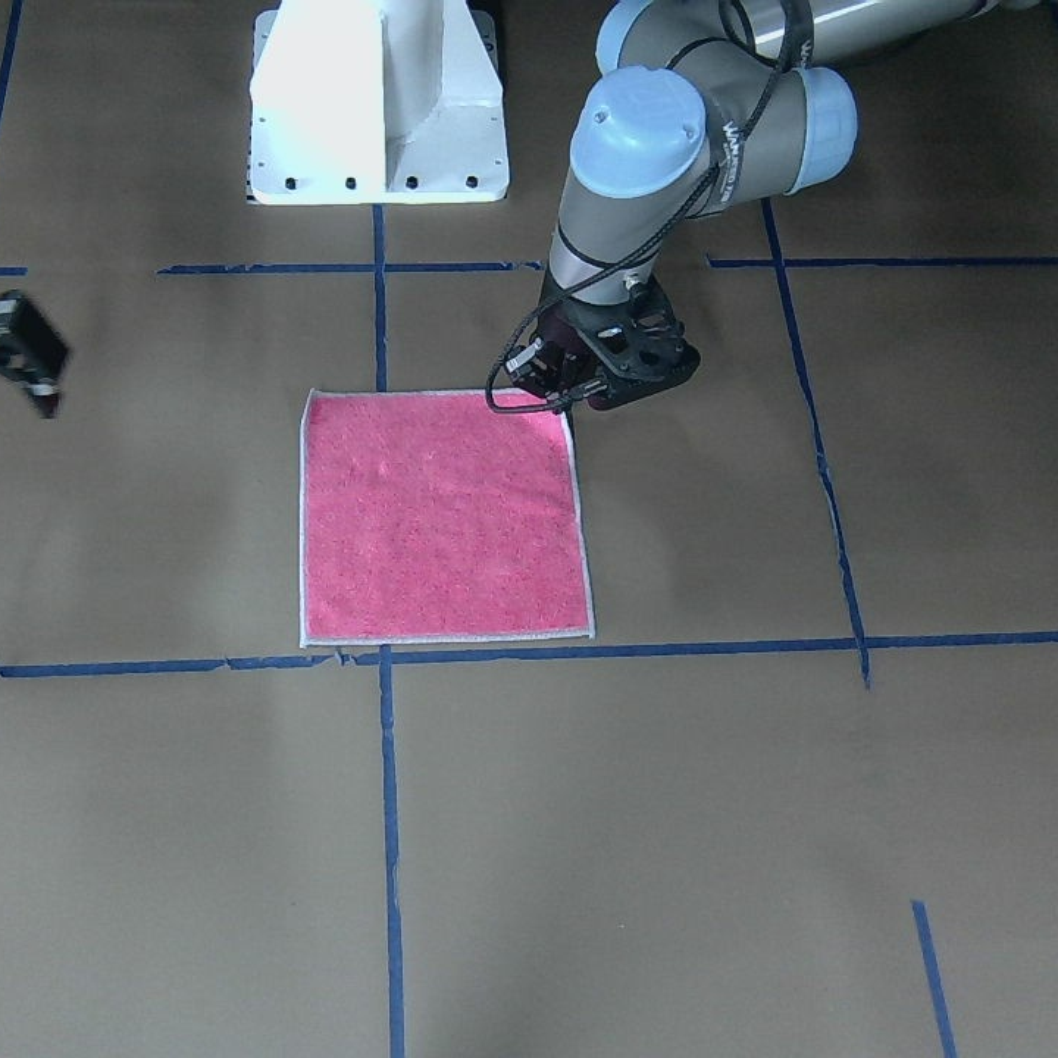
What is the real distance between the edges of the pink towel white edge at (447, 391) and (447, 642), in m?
0.235
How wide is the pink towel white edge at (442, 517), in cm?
25.0
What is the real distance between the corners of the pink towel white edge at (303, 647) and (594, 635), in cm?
24.2
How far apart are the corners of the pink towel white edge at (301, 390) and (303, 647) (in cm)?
24.1
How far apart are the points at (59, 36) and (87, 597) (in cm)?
66.6
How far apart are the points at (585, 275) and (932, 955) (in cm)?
56.3
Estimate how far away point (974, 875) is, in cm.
78.2
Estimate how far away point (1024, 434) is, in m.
0.955
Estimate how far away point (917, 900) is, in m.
0.774
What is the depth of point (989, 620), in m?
0.875
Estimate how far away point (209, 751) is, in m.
0.799
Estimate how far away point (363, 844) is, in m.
0.772
